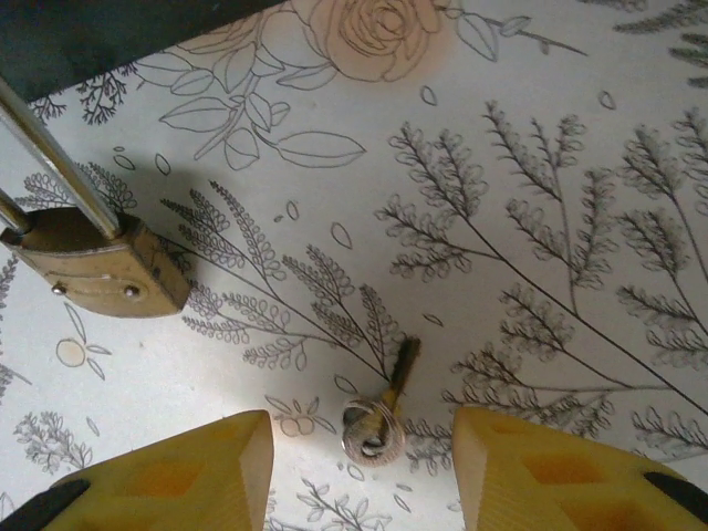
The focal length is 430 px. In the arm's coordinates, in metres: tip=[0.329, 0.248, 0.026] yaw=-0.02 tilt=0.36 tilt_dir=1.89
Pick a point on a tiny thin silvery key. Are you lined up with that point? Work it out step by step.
Tiny thin silvery key: at (377, 412)
Where the gripper would land: (368, 404)
Gap right in the image ≈ 0.003 m
Gap up in the image ≈ -0.002 m
Image right, in the arm's axes = (cos(yaw), sin(yaw)) = (cos(-0.02), sin(-0.02)) = (1.000, -0.020)
Image up, in the arm's axes = (-sin(yaw), cos(yaw)) = (0.020, 1.000)
Move = gap right * image right + gap up * image up = 0.003 * (1.000, -0.020) + (-0.002) * (0.020, 1.000) = (0.003, -0.002) m
New position = tip + move = (0.329, 0.248) + (0.003, -0.002) = (0.332, 0.246) m
Length of the move = sqrt(0.003^2 + (-0.002)^2) = 0.004 m
Lined up (within 0.02 m)? 0.004 < 0.02, so yes
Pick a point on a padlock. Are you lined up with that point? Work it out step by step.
Padlock: at (94, 272)
Where the gripper would land: (368, 404)
Gap right in the image ≈ -0.054 m
Gap up in the image ≈ 0.035 m
Image right, in the arm's axes = (cos(yaw), sin(yaw)) = (cos(-0.02), sin(-0.02)) = (1.000, -0.020)
Image up, in the arm's axes = (-sin(yaw), cos(yaw)) = (0.020, 1.000)
Move = gap right * image right + gap up * image up = -0.054 * (1.000, -0.020) + 0.035 * (0.020, 1.000) = (-0.053, 0.036) m
New position = tip + move = (0.329, 0.248) + (-0.053, 0.036) = (0.276, 0.284) m
Length of the move = sqrt((-0.053)^2 + 0.036^2) = 0.064 m
Lined up (within 0.02 m)? 0.064 >= 0.02, so no
